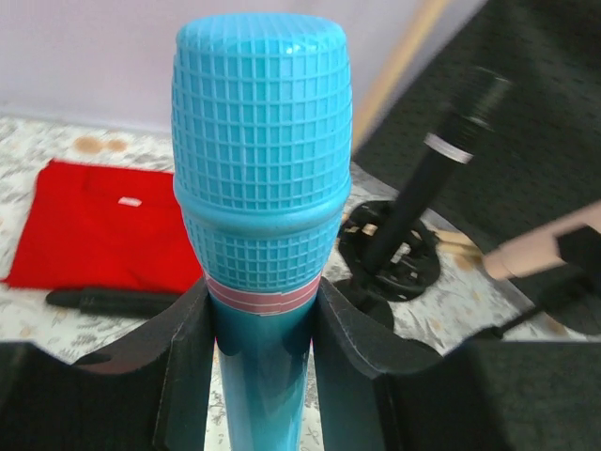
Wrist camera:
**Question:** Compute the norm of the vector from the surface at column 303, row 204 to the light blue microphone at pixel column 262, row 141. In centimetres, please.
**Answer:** approximately 1.7 centimeters

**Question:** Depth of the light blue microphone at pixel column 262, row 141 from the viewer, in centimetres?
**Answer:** approximately 8.0 centimeters

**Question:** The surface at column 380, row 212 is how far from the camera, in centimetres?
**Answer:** approximately 39.2 centimeters

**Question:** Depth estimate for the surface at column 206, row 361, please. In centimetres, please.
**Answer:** approximately 10.9 centimeters

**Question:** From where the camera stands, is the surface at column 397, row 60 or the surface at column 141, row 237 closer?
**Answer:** the surface at column 397, row 60

